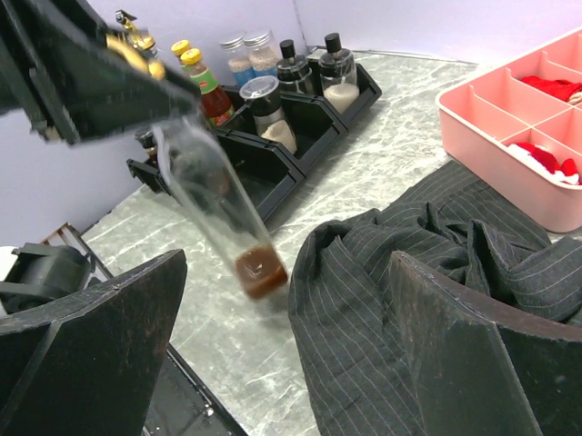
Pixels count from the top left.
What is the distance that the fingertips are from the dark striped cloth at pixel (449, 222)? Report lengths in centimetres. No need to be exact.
32 cm
